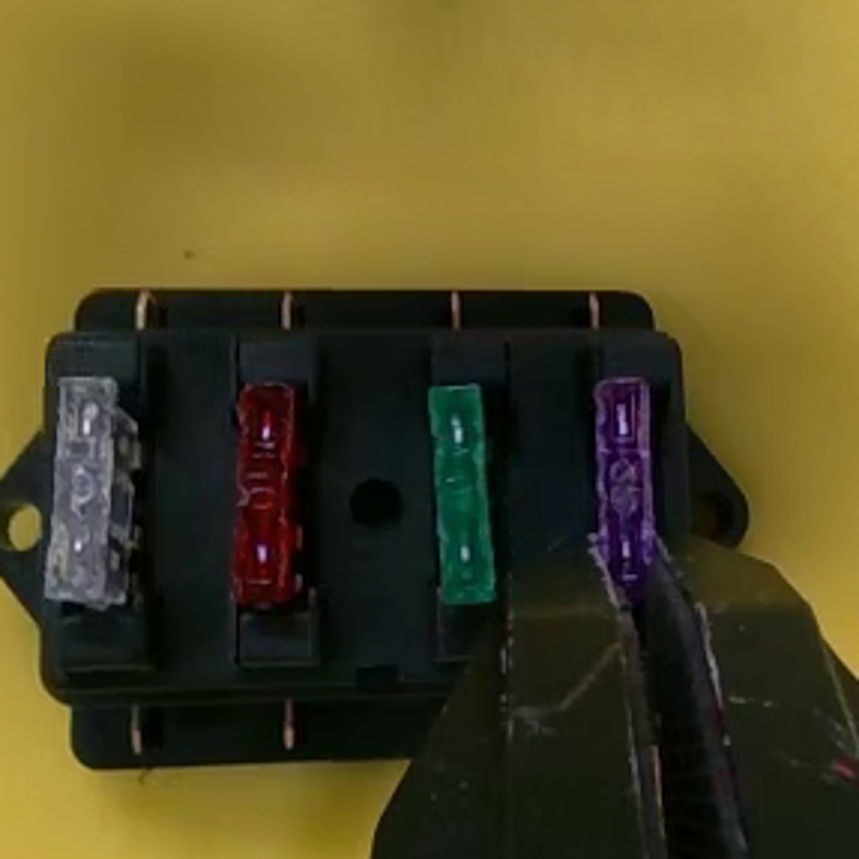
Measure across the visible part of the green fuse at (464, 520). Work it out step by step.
Real size ≈ 2.0 cm
Endpoints: (455, 389), (470, 604)
Size in the image = sqrt((470 - 455)^2 + (604 - 389)^2) = 216 px
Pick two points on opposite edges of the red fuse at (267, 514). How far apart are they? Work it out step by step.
Real size ≈ 2.1 cm
Endpoints: (265, 606), (270, 385)
Size in the image = sqrt((270 - 265)^2 + (606 - 385)^2) = 221 px
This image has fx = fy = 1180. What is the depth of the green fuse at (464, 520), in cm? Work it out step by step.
Distance from the camera = focal length * real size / size in the image = 1180 * 2.0 / 216 = 10.9 cm
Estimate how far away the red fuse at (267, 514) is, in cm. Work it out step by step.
Distance from the camera = focal length * real size / size in the image = 1180 * 2.1 / 221 = 11.2 cm
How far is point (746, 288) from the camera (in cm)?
13.2
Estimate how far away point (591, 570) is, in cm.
9.5
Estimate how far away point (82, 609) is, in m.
0.106
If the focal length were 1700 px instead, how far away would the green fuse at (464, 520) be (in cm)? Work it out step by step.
Distance from the camera = focal length * real size / size in the image = 1700 * 2.0 / 216 = 15.7 cm
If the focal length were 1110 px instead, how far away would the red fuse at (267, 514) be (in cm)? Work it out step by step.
Distance from the camera = focal length * real size / size in the image = 1110 * 2.1 / 221 = 10.5 cm
